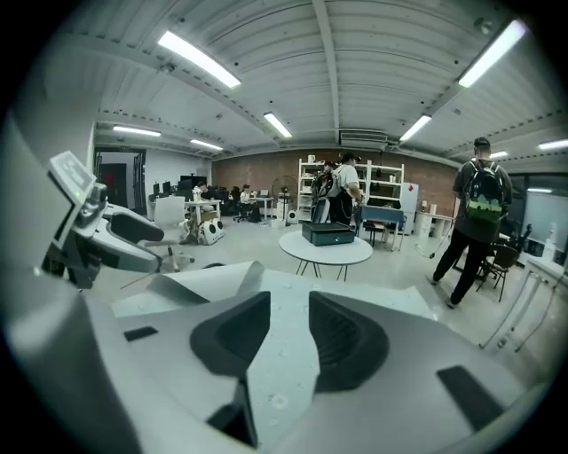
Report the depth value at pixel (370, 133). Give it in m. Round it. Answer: 2.81 metres.
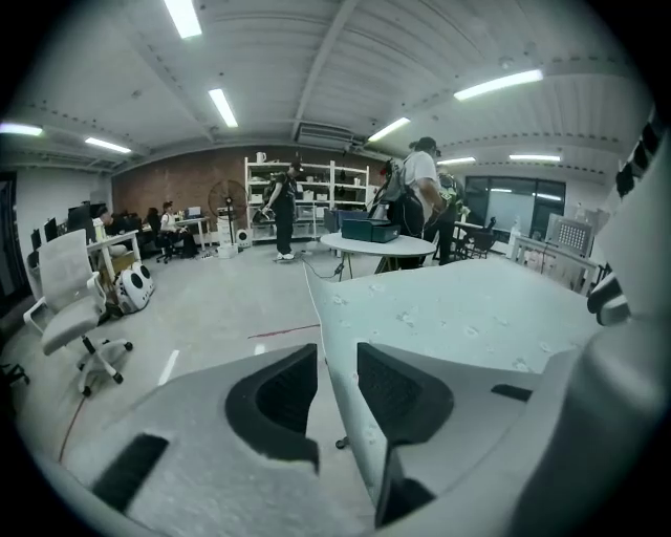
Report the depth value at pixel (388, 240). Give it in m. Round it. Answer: 0.62 metres.
